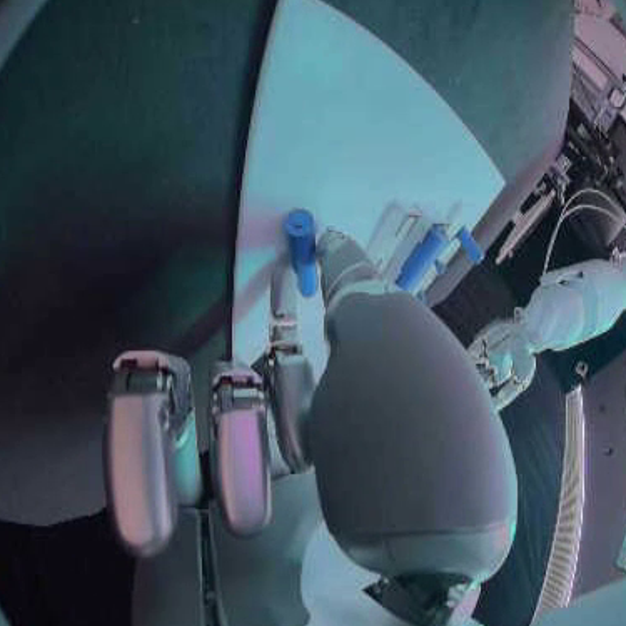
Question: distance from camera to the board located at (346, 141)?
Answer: Approx. 3.6in

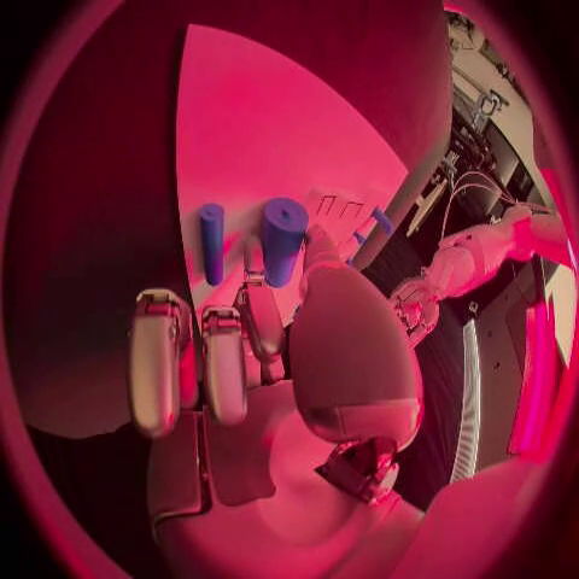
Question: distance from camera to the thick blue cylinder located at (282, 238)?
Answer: Approx. 4.3in

